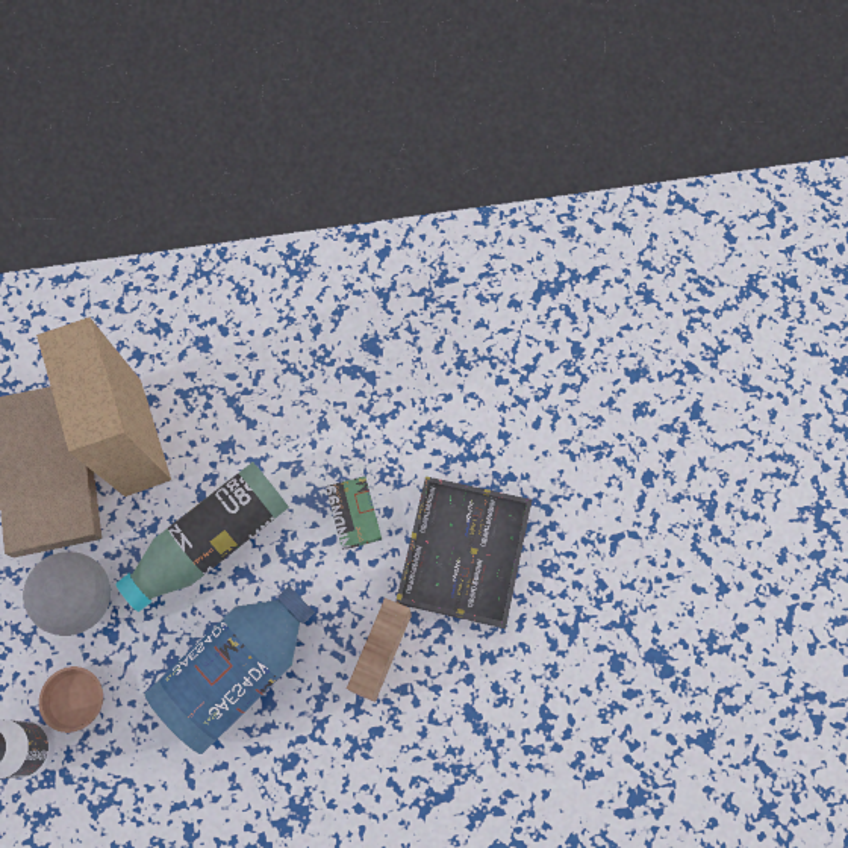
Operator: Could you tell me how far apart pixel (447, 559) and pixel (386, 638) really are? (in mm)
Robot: 96
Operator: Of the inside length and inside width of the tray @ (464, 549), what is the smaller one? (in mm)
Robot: 84
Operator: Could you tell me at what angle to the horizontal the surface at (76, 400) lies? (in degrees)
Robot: 0
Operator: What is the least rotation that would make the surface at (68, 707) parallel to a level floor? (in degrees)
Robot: 0
